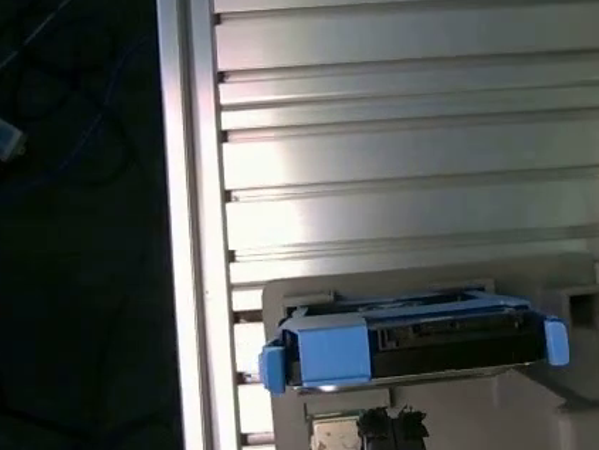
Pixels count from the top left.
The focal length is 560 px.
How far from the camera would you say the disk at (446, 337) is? 20.8cm
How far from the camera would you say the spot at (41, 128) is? 120.4cm
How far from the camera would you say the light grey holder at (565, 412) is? 21.6cm
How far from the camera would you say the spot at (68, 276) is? 118.5cm
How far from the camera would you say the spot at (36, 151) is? 120.2cm
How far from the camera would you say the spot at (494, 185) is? 36.0cm
